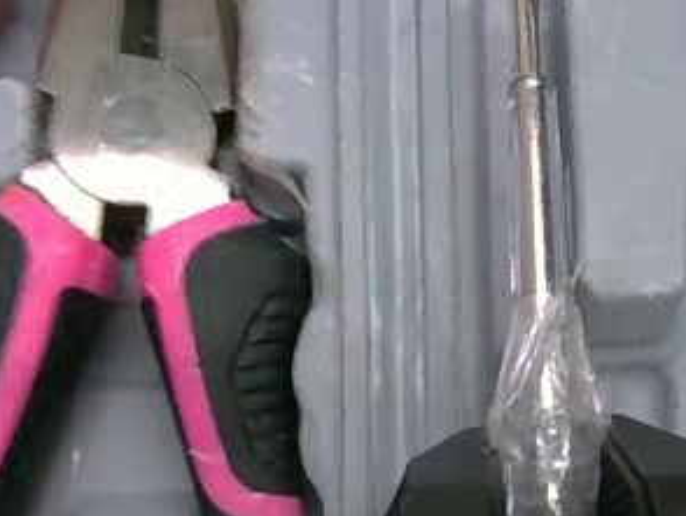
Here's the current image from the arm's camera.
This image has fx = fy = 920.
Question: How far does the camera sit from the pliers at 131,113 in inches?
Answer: 5 inches

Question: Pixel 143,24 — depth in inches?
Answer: 5 inches

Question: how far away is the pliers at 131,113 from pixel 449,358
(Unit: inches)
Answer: 2 inches

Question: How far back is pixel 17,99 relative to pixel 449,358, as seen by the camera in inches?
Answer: 1 inch

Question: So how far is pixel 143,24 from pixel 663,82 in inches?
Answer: 3 inches

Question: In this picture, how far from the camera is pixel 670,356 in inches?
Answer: 5 inches

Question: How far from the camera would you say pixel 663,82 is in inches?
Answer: 5 inches

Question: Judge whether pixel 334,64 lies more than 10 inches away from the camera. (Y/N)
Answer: N

